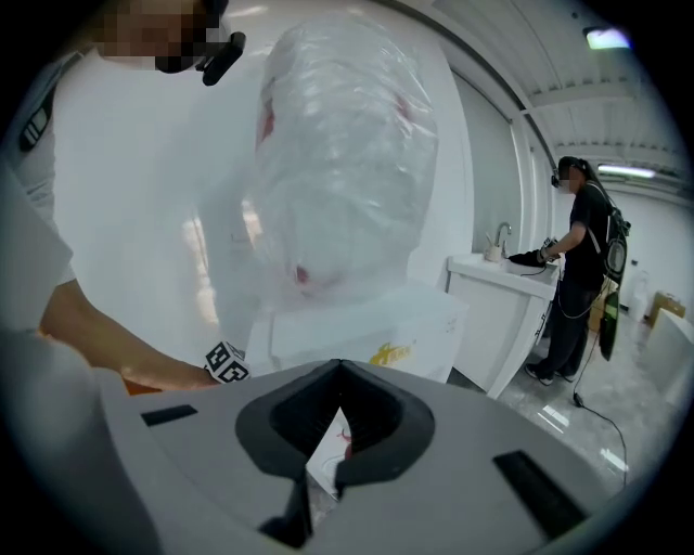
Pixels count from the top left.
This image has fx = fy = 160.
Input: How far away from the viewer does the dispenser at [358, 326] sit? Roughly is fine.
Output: Looks like 165 millimetres.
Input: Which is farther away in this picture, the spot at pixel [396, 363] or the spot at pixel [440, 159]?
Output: Probably the spot at pixel [440, 159].
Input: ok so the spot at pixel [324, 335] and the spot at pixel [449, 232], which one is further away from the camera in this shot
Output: The more distant is the spot at pixel [449, 232].
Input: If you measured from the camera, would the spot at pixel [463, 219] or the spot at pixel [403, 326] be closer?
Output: The nearer one is the spot at pixel [403, 326].
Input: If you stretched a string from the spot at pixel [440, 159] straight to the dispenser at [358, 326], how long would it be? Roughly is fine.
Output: Close to 874 millimetres.
